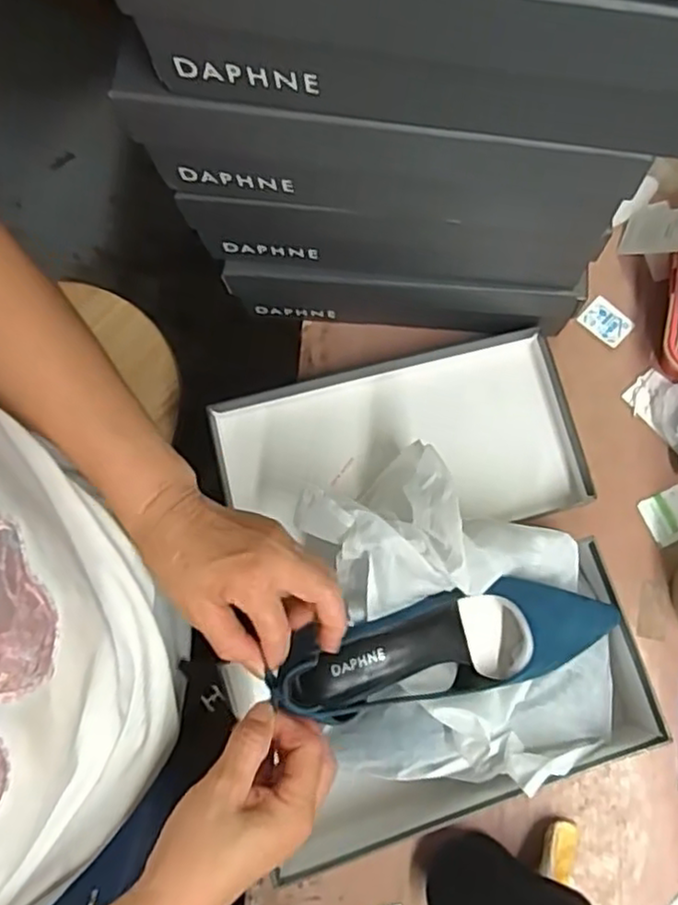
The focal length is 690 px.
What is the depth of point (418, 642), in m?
0.447
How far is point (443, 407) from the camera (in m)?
0.587
